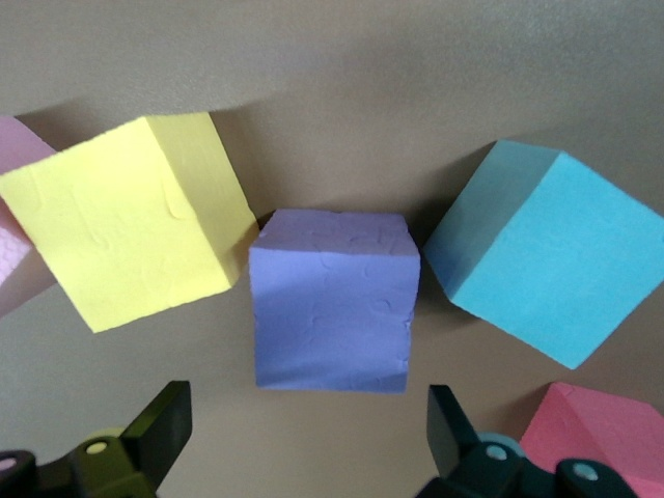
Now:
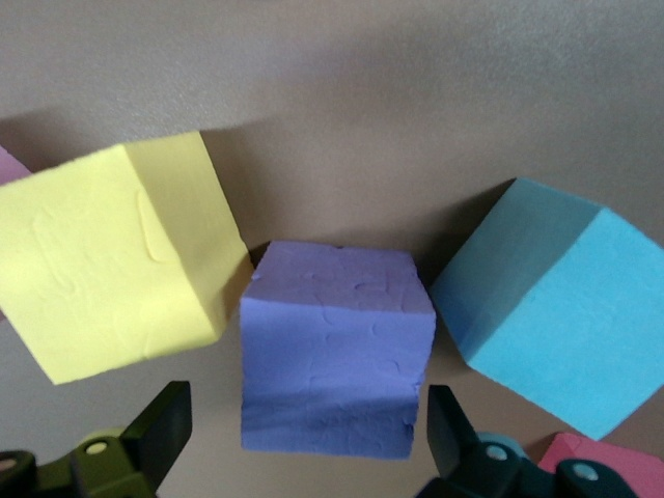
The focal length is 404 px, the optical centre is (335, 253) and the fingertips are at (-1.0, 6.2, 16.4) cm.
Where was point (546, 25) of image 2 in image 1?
out of view
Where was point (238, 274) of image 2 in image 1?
[247, 236]
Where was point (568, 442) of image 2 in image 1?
[560, 390]
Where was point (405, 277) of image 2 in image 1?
[396, 232]
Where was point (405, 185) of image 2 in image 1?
[395, 152]
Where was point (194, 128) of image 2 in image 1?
[204, 109]
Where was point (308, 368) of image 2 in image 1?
[311, 309]
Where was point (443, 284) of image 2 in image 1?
[434, 241]
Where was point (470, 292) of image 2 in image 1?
[455, 242]
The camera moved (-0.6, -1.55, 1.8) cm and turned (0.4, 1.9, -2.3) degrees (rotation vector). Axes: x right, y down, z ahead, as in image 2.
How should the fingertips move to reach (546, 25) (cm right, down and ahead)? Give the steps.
Same point in image 1: out of view, so can't triangulate
Depth by eye: about 14.6 cm
Right of the camera: about 7.7 cm
Down from the camera: about -8.4 cm
Offset = (right, down, depth) - fingertips = (7.7, -8.4, 14.6) - (-1.0, 6.2, 16.4) = (8.7, -14.6, -1.8) cm
Between the fingers? no
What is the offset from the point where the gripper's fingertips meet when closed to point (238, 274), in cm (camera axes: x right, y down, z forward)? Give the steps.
Same point in image 1: (247, 236)
Lens distortion: small
Corrected for the turn = (247, 236) rotated by (-0.4, -1.9, 2.3) degrees = (234, 235)
Parallax in y = 235 - 274 = -39 px
Pixels from centre = 235 - 253 = -18 px
Depth = (focal length * move down - pixels from centre * move ahead) / parallax = (404 * (-1.55) - (-18) * 1.8) / (-39) = (-626.2 - (-32.4)) / (-39) = -593.8 / (-39) = 15.2 cm
Right of the camera = (x - centre x) * depth / focal length = (238 - 335) * 15.2 / 404 = -3.6 cm
Down from the camera = (y - centre y) * depth / focal length = (274 - 253) * 15.2 / 404 = 0.8 cm
Offset = (right, down, depth) - fingertips = (-3.6, 0.8, 15.2) - (-1.0, 6.2, 16.4) = (-2.6, -5.4, -1.2) cm
Between the fingers? no
